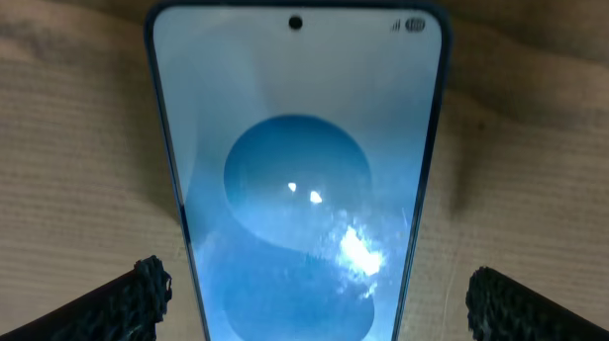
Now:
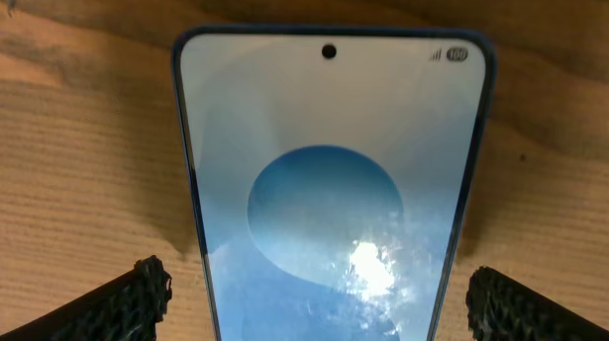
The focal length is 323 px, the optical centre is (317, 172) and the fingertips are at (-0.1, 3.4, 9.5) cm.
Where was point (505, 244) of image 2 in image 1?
[469, 209]
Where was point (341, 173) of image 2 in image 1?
[312, 142]
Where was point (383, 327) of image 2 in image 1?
[358, 290]
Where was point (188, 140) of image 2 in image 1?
[164, 114]
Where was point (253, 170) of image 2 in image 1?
[228, 140]
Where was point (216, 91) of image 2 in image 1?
[189, 63]
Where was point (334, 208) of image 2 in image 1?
[307, 177]
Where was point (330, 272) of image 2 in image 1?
[305, 239]
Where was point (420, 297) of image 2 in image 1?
[390, 259]
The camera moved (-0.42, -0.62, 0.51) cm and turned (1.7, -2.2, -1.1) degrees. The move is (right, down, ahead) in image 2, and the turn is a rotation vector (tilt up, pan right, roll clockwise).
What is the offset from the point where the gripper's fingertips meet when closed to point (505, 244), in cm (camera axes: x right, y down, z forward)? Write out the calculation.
Same point in image 1: (469, 209)
Lens distortion: small
Corrected for the turn = (469, 209) rotated by (-1.7, 2.2, 1.1) degrees = (484, 223)
Shift in x = 484 - 505 = -21 px
Pixels from centre = 484 - 317 = 167 px
Depth = (focal length · move right - pixels from centre · move ahead) / shift = (323 · (-0.42) - 167 · 0.51) / (-21) = (-135.66 - 85.17) / (-21) = -220.83 / (-21) = 10.5 cm
Right of the camera = (x - centre x) · depth / focal length = (505 - 317) · 10.5 / 323 = 6.1 cm
Down from the camera = (y - centre y) · depth / focal length = (244 - 172) · 10.5 / 323 = 2.3 cm
From the fingertips = (right, down, depth) - fingertips = (6.1, 2.3, 10.5) - (-0.1, 3.4, 9.5) = (6.2, -1.1, 1.0) cm
Would closing now pinch that exact spot? no
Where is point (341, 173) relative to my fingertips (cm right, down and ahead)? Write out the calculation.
Same point in image 1: (312, 142)
Lens distortion: small
Corrected for the turn = (312, 142) rotated by (-1.7, 2.2, 1.1) degrees = (325, 152)
Shift in y = 152 - 173 = -21 px
Pixels from centre = 152 - 172 = -20 px
Depth = (focal length · move down - pixels from centre · move ahead) / shift = (323 · (-0.62) - (-20) · 0.51) / (-21) = (-200.26 - (-10.2)) / (-21) = -190.06 / (-21) = 9.1 cm
Right of the camera = (x - centre x) · depth / focal length = (341 - 317) · 9.1 / 323 = 0.7 cm
Down from the camera = (y - centre y) · depth / focal length = (173 - 172) · 9.1 / 323 = 0.0 cm
From the fingertips = (right, down, depth) - fingertips = (0.7, 0.0, 9.1) - (-0.1, 3.4, 9.5) = (0.8, -3.4, -0.4) cm
Would closing now pinch that exact spot? no
